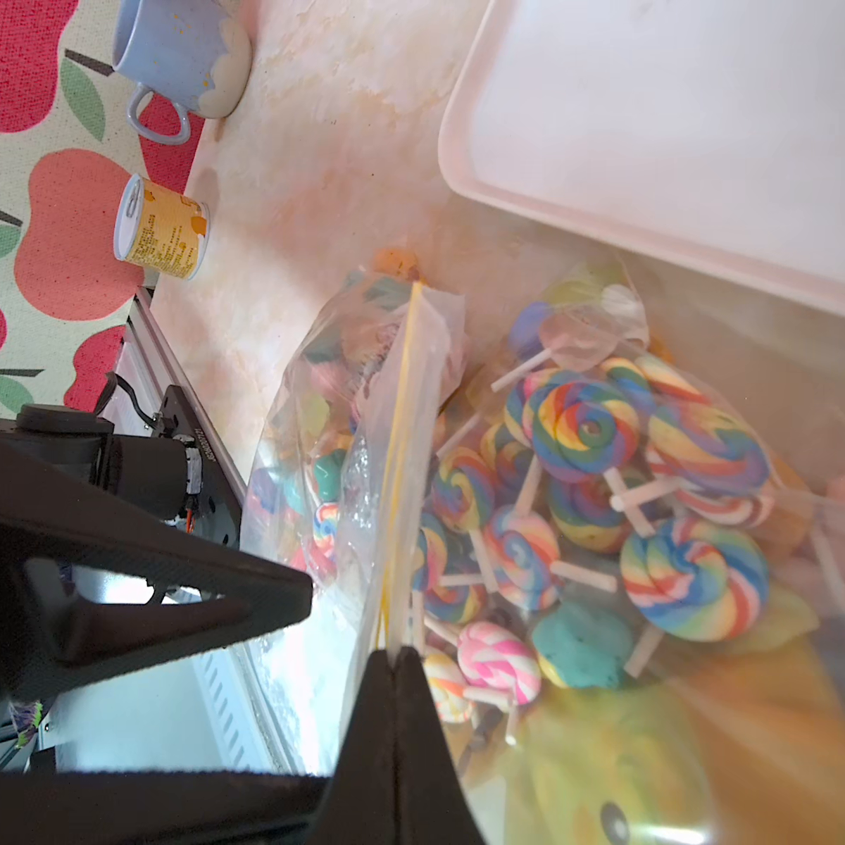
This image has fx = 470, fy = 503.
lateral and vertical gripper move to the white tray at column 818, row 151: Right by 4.7 inches, up by 3.5 inches.
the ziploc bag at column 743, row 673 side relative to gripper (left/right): Right.
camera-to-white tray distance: 5.2 inches.
